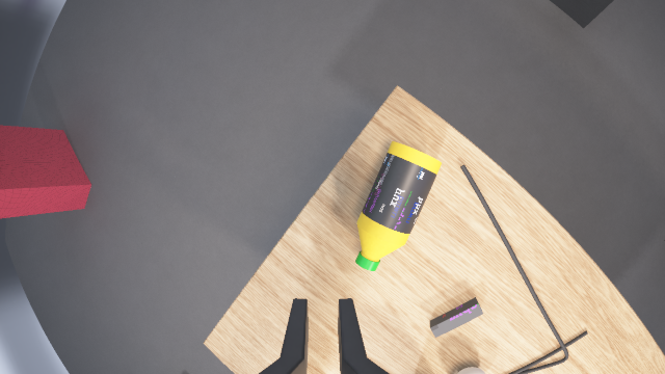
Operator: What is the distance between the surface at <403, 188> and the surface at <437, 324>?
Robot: 20.2 cm
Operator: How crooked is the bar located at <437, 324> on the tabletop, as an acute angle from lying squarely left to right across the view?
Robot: 32°
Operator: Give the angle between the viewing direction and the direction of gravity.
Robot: 15°
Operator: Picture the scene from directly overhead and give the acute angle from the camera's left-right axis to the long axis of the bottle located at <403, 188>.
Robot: 67°
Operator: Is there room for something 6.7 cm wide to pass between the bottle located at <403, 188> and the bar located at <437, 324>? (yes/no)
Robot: yes
